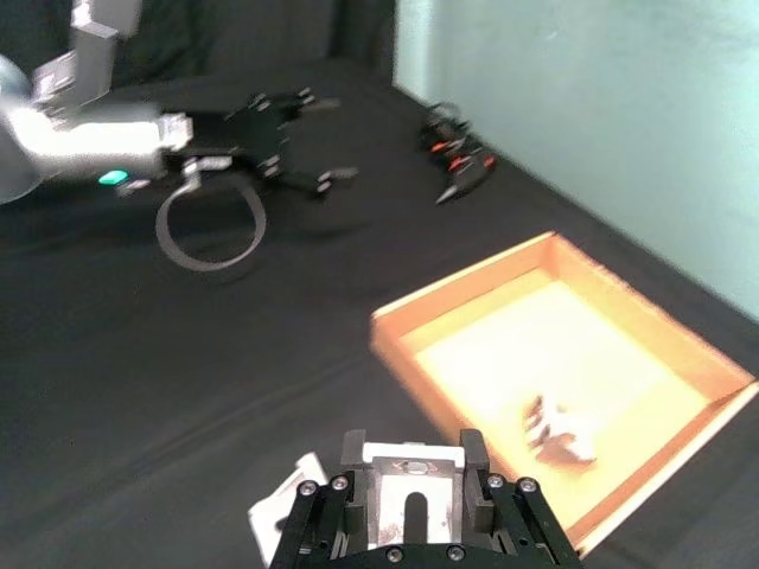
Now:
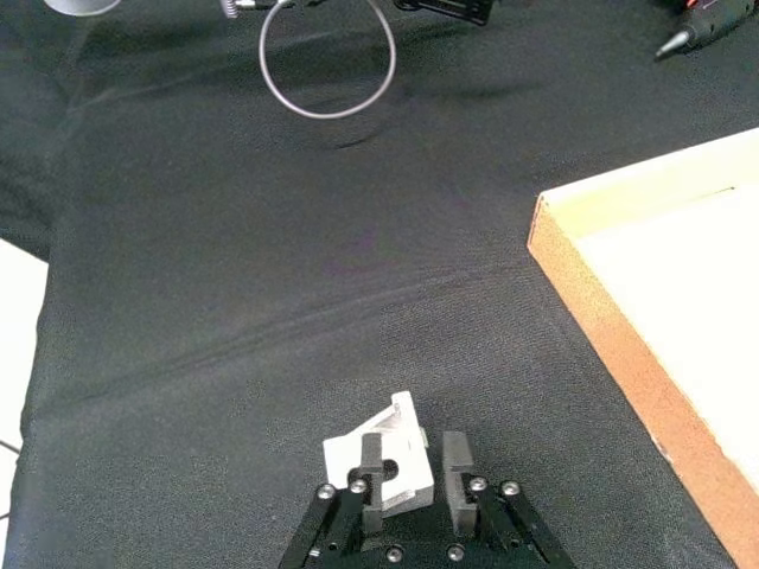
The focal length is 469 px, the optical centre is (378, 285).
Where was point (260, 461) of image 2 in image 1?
[201, 537]
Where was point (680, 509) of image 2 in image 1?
hidden
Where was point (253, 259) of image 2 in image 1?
[167, 383]
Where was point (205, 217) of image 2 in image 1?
[118, 354]
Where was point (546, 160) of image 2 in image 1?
[375, 282]
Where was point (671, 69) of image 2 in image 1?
[447, 210]
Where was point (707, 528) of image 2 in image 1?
hidden
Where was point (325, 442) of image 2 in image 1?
[252, 509]
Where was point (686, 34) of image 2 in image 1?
[453, 188]
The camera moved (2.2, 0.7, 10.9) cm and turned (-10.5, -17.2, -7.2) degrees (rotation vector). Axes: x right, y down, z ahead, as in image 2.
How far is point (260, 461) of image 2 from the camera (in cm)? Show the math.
Same point in image 1: (201, 537)
Lens distortion: small
Corrected for the turn = (201, 537) rotated by (10.5, 17.2, 7.2) degrees = (335, 410)
Disparity in x = 335 - 260 = 75 px
Pixels from centre = 335 - 378 = -43 px
Depth = (focal length · move right - pixels from centre · move ahead) / disparity = (469 · 2.2 - (-43) · 10.9) / 75 = (1031.8 - (-468.7)) / 75 = 1500.5 / 75 = 20.0 cm
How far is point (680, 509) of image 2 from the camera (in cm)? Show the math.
Same point in image 1: hidden, so can't triangulate
Depth by eye ≈ 18.3 cm
